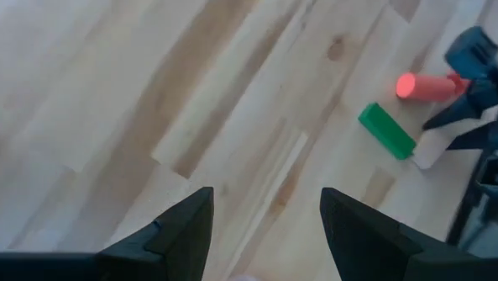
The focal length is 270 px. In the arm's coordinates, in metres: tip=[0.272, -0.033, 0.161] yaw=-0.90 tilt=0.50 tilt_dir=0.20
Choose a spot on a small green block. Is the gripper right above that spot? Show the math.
Small green block: pixel (376, 120)
Where the gripper would land: (215, 188)
Error right in the image ≈ 0.188 m
Error up in the image ≈ 0.077 m
Image right, in the arm's axes = (cos(yaw), sin(yaw)) = (cos(-0.90), sin(-0.90)) = (0.622, -0.783)
Image up, in the arm's axes = (-sin(yaw), cos(yaw)) = (0.783, 0.622)
Move = error right * image right + error up * image up = 0.188 * (0.622, -0.783) + 0.077 * (0.783, 0.622) = (0.177, -0.099) m
Target = tip + move = (0.272, -0.033) + (0.177, -0.099) = (0.449, -0.132) m
Distance to move = sqrt(0.177^2 + (-0.099)^2) = 0.203 m
Lined up (within 0.02 m)? 0.203 >= 0.02, so no
